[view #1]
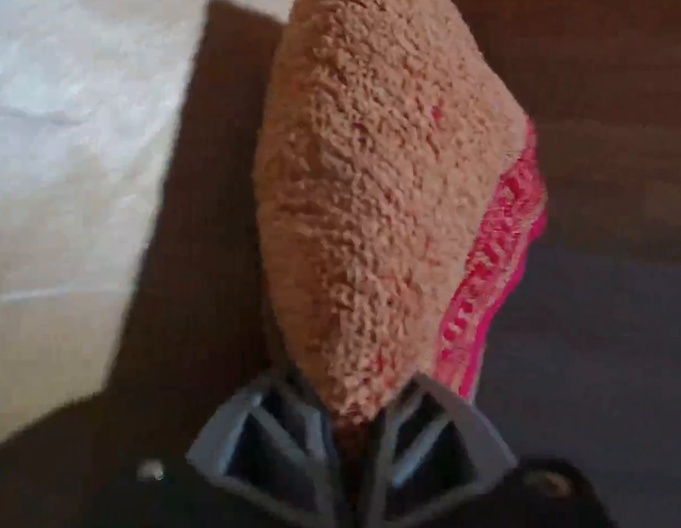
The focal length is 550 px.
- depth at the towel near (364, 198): 9.9 cm
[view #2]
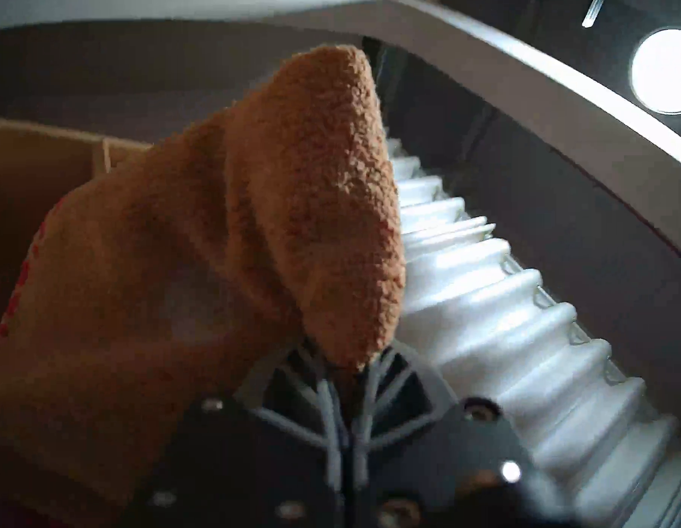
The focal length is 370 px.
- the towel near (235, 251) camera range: 10.9 cm
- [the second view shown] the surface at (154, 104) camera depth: 207.6 cm
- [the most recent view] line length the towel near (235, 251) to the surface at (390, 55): 307.9 cm
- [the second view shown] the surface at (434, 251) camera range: 178.1 cm
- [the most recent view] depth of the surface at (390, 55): 268.9 cm
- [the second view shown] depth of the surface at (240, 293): 11.6 cm
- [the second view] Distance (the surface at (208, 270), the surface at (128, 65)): 252.3 cm
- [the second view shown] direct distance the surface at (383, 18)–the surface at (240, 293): 214.1 cm
